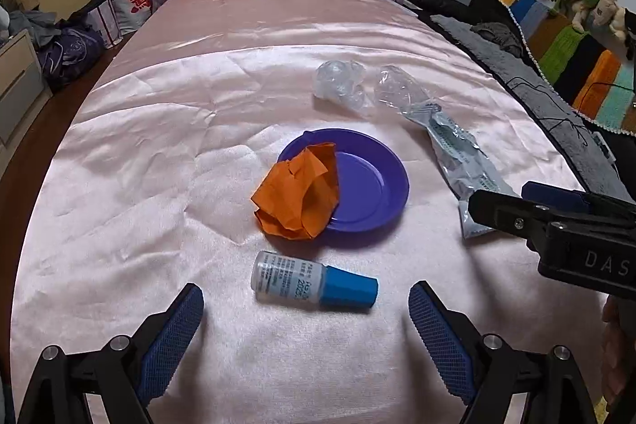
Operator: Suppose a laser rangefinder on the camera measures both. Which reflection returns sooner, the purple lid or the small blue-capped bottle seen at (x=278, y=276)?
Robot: The small blue-capped bottle
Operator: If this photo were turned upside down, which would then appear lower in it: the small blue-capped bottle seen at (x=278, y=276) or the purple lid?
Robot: The purple lid
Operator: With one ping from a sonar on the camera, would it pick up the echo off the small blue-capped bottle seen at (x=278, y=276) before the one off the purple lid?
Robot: Yes
